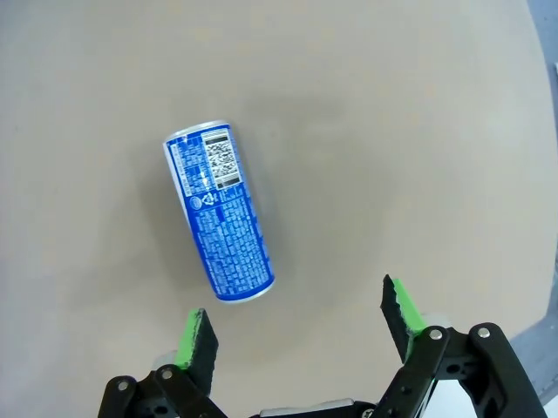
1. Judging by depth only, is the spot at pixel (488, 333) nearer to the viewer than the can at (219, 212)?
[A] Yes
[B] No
[A]
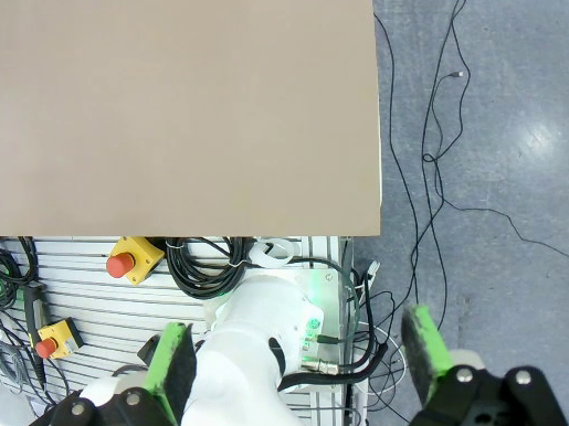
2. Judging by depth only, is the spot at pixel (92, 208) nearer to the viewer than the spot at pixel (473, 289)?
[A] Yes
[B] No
[A]
